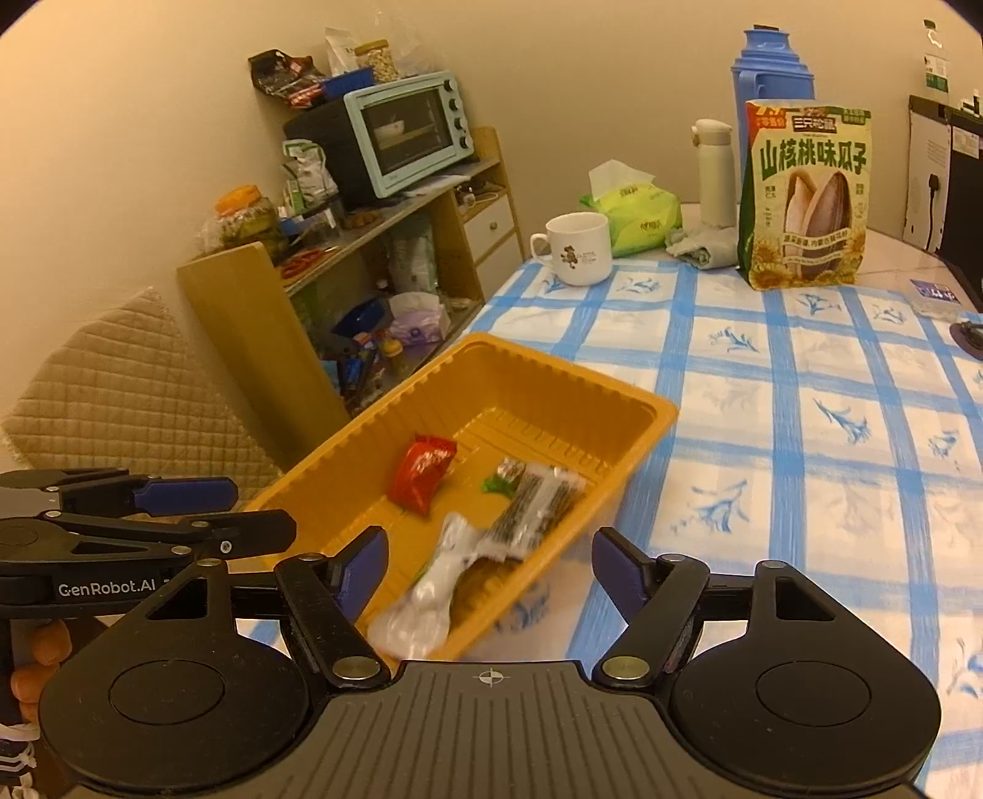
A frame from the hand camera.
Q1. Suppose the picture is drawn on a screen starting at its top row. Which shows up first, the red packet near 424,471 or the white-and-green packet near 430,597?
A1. the red packet

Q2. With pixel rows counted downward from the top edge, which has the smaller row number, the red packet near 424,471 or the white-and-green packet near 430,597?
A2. the red packet

